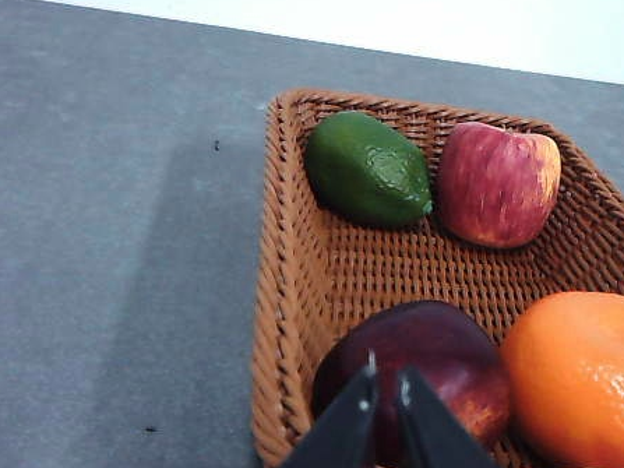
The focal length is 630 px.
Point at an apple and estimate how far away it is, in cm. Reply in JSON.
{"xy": [497, 173], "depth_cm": 34.0}
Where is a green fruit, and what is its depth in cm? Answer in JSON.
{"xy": [367, 172], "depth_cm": 34.8}
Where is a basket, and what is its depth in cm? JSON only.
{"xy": [330, 271], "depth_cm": 33.0}
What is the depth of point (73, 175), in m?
0.385
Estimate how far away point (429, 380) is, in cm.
20.0
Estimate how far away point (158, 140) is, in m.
0.443
